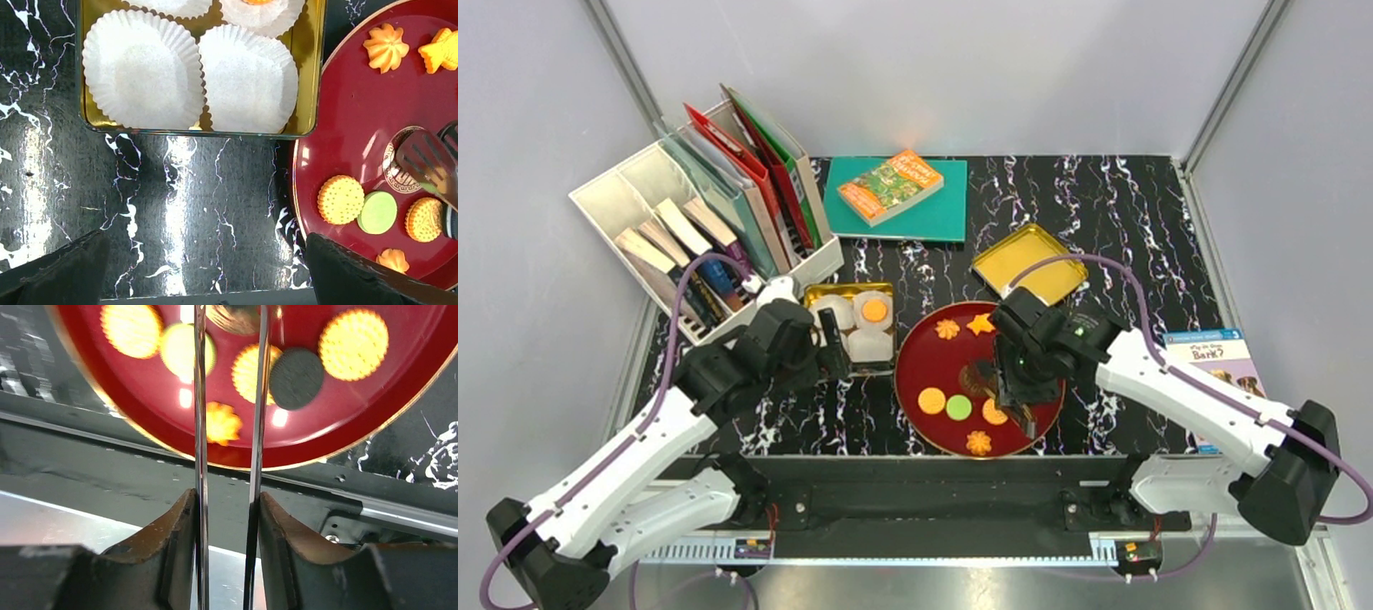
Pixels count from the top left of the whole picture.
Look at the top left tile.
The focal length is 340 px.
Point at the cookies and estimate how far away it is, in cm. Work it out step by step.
Position in the image: (341, 199)
Opposite edges: (341, 175), (341, 224)
Size in pixels = 224 − 175 = 49 px
Actual size ≈ 4.8 cm
Distance = focal length × actual size / size in pixels = 340 × 4.8 / 49 = 33.3 cm
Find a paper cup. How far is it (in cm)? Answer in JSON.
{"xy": [286, 6], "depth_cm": 27.6}
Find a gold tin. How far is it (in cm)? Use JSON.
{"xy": [310, 71], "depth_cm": 26.3}
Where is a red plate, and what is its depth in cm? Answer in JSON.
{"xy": [352, 105], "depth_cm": 32.0}
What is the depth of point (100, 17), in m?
0.233
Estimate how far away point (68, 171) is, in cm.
26.4
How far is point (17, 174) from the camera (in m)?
0.254
